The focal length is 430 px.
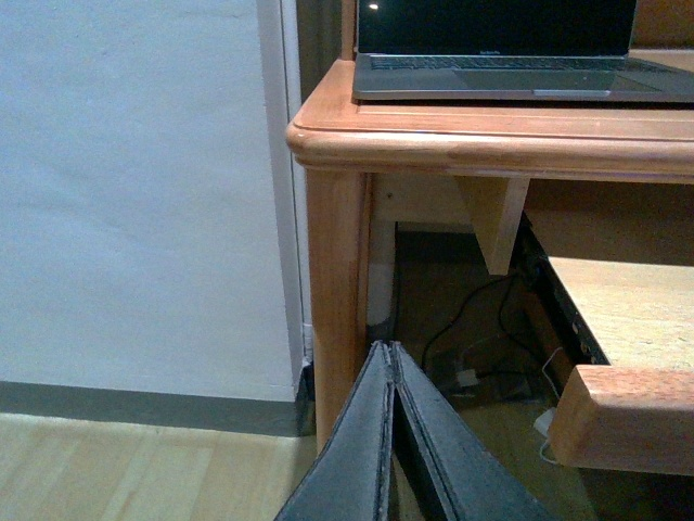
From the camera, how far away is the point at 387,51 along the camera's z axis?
1.612 feet

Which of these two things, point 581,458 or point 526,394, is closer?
point 581,458

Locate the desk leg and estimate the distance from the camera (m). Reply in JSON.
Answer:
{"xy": [337, 294], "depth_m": 0.342}

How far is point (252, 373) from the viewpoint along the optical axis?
83.8 cm

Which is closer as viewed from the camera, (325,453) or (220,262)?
(325,453)

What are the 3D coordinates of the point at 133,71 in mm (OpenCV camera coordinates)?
(-268, -247, 542)

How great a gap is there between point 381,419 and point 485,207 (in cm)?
27.3

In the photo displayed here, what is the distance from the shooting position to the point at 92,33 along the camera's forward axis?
519mm

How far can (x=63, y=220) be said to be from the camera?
0.667 m

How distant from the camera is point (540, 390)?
3.357 ft

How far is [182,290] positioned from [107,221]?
15.7cm

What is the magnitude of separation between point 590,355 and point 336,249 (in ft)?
0.576

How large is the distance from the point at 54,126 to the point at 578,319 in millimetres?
668

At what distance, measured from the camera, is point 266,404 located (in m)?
0.882

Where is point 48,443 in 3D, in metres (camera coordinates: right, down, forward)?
(-0.629, 0.372, 0.904)

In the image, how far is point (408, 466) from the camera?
0.258ft

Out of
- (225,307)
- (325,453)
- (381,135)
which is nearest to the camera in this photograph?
(325,453)

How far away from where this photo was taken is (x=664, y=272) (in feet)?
0.878
